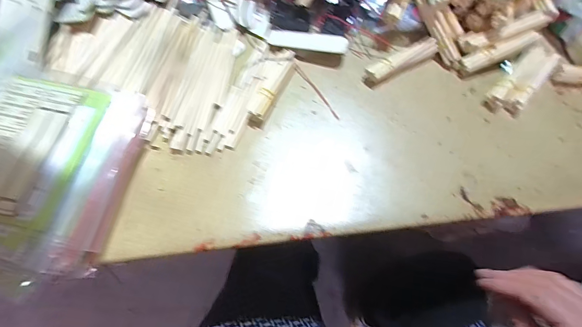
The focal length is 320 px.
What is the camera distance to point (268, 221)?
0.328 meters

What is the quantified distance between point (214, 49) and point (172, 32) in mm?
55

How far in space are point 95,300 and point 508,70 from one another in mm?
1179

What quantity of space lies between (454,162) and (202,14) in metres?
0.368

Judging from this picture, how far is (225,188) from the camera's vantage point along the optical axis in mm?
342

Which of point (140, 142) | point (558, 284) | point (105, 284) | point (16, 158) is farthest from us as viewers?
point (105, 284)

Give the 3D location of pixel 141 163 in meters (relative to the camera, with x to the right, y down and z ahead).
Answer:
(-0.164, 0.000, 0.347)

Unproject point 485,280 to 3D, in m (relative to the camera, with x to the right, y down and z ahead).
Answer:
(0.169, 0.102, 0.275)

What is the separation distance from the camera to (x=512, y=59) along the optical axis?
1.347 feet

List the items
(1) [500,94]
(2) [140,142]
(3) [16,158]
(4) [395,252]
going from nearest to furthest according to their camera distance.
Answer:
(3) [16,158], (2) [140,142], (1) [500,94], (4) [395,252]

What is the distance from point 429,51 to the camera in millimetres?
408

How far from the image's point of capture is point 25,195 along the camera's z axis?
274 mm

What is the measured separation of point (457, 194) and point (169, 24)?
0.403m

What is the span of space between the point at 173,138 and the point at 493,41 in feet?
1.353

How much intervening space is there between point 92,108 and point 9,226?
0.125m

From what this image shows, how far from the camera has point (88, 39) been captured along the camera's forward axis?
1.267ft

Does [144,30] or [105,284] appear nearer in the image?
[144,30]

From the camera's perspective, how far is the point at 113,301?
3.228ft

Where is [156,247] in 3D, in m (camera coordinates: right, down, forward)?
(-0.132, 0.082, 0.310)

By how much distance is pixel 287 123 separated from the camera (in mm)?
378

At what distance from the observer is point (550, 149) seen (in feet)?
1.254

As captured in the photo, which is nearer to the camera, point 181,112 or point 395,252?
point 181,112

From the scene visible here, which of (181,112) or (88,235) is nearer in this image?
(88,235)
